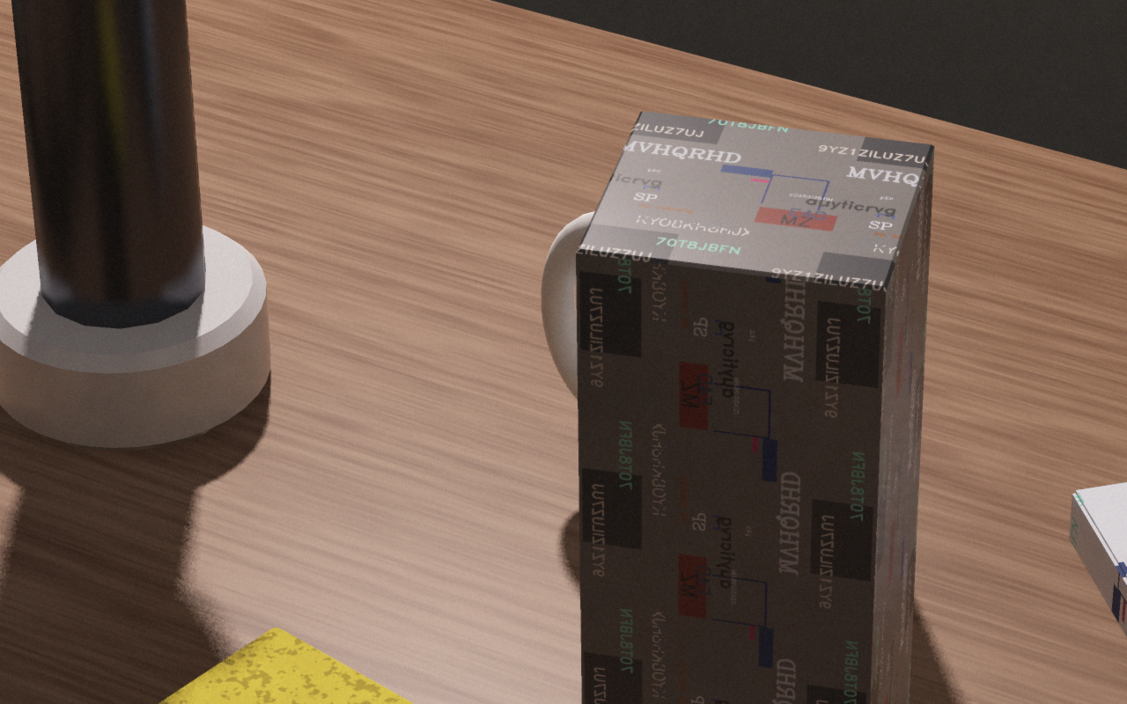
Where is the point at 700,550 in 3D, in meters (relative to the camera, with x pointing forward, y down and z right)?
(0.936, 0.047, 0.032)

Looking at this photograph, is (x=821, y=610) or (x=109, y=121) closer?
(x=821, y=610)

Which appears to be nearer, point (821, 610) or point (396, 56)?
point (821, 610)

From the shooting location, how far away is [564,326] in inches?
45.62

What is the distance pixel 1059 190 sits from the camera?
51.78 inches

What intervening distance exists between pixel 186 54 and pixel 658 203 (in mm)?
285

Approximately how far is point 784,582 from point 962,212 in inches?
15.39

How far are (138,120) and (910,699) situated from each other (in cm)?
27.9

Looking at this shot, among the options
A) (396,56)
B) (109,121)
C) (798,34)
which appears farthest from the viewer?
(798,34)

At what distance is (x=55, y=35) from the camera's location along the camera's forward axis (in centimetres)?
113.7

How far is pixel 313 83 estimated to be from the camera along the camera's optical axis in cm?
138.0

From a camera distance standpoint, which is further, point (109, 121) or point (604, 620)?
point (109, 121)

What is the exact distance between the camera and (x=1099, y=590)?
113.6 centimetres

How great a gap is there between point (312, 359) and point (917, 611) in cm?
22.1

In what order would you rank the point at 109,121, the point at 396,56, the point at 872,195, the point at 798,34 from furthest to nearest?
the point at 798,34
the point at 396,56
the point at 109,121
the point at 872,195

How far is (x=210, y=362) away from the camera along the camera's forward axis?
1189 mm

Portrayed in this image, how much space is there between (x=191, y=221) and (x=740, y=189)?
31.0cm

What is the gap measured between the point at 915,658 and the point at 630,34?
0.545 metres

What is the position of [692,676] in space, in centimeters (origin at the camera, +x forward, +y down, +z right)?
(95.8, 7.8, 3.1)

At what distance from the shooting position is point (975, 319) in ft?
4.107

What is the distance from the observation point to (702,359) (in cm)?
90.6

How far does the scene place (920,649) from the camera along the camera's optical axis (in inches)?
43.87

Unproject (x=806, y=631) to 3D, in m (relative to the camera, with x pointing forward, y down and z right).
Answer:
(0.942, 0.066, 0.058)
